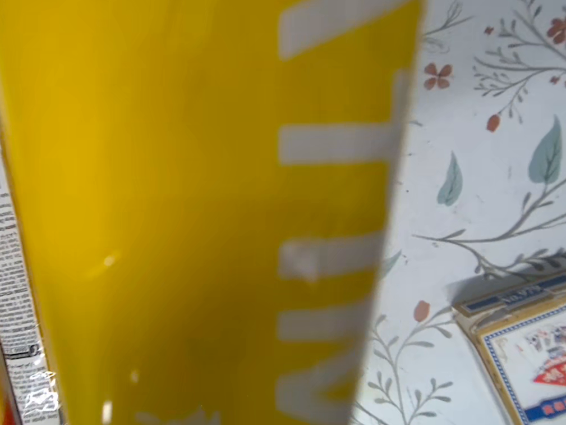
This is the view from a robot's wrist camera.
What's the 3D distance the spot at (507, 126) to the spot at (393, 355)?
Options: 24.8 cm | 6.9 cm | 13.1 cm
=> 13.1 cm
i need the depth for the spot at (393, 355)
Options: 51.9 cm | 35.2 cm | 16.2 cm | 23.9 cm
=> 23.9 cm
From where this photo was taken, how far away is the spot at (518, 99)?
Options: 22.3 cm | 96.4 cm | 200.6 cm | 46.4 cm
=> 22.3 cm
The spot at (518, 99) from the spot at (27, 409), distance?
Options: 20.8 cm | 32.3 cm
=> 32.3 cm
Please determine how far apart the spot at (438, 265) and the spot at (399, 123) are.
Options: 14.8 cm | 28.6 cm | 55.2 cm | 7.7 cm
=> 7.7 cm
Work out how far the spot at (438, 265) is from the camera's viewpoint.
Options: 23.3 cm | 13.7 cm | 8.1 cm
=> 23.3 cm
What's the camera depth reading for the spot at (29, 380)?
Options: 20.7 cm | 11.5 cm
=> 20.7 cm
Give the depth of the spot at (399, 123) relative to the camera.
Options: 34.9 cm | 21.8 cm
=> 21.8 cm
